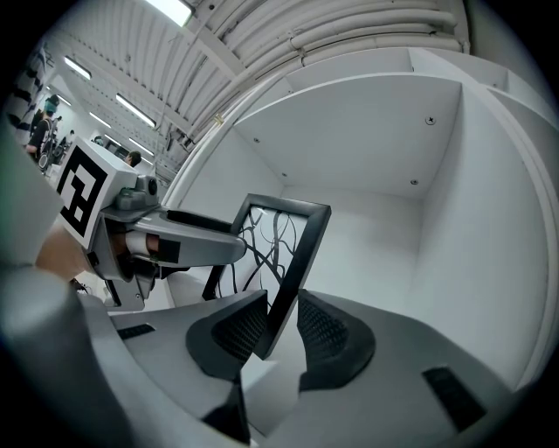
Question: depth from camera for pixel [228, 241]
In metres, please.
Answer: approx. 0.117 m

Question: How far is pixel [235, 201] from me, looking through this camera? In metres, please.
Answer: approx. 0.294 m

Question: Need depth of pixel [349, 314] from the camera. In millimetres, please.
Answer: approx. 61 mm

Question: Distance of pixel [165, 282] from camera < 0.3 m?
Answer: yes

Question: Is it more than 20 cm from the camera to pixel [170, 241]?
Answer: no

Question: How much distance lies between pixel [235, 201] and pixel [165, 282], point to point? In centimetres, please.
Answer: approx. 21.1 cm

